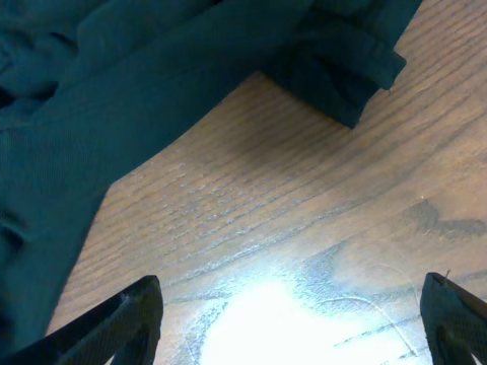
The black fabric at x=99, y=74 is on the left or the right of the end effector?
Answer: Left, that's it.
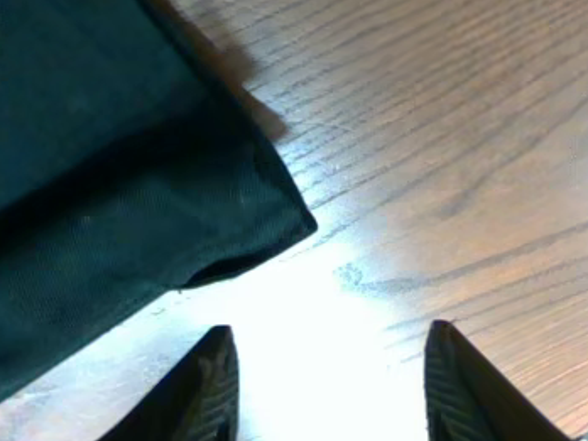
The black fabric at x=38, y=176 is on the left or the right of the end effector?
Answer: Left, that's it.
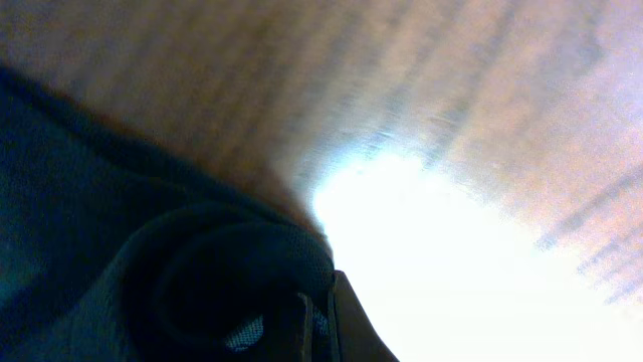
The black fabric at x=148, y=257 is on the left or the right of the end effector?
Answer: Left, that's it.
